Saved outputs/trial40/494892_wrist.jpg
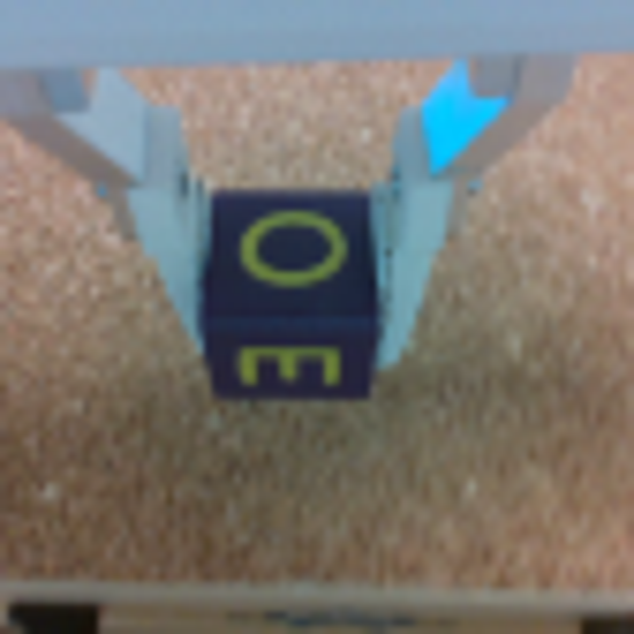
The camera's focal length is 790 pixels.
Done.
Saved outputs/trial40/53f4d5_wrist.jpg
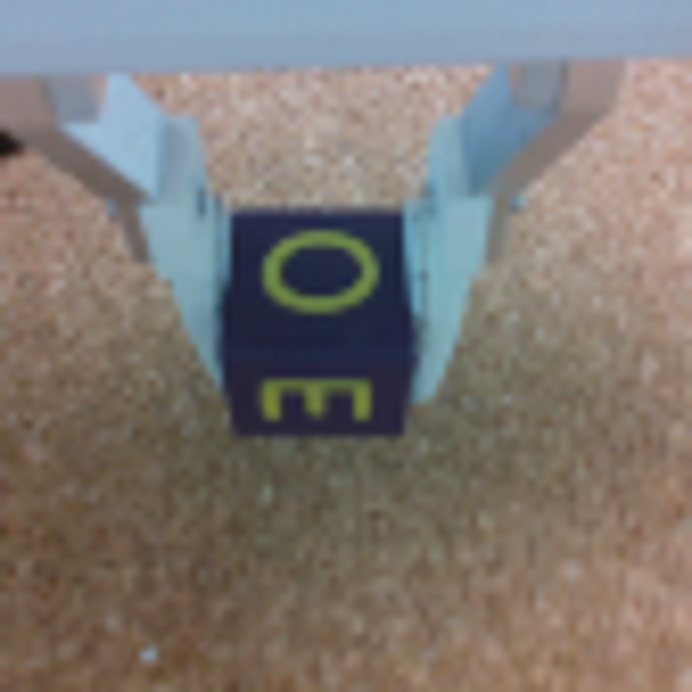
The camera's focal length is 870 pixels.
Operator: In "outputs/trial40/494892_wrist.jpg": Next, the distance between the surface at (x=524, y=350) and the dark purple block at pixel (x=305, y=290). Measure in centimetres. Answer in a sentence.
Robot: I'd say 10.2 cm.
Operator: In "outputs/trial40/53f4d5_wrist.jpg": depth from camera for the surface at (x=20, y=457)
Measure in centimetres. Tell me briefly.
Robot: Looks like 20.8 cm.
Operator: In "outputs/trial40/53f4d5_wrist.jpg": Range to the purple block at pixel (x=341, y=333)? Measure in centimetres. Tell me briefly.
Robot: Somewhere near 16.5 cm.
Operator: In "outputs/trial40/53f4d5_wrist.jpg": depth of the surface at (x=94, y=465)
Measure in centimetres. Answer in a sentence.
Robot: It's 20.8 cm away.
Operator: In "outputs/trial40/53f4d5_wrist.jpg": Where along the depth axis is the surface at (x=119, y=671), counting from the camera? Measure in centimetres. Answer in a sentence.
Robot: Its depth is about 18.6 cm.
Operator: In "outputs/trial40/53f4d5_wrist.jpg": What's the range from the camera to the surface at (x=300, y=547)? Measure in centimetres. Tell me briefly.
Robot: Close to 20.1 cm.
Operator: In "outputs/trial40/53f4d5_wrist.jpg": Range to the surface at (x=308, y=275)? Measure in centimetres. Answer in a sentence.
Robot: It's about 17.1 cm away.
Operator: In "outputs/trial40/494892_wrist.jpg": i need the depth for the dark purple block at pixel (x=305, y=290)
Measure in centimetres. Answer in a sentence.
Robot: The camera is 16.4 cm from the dark purple block at pixel (x=305, y=290).
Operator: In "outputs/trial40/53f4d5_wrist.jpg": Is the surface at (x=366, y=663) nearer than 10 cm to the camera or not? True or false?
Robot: False
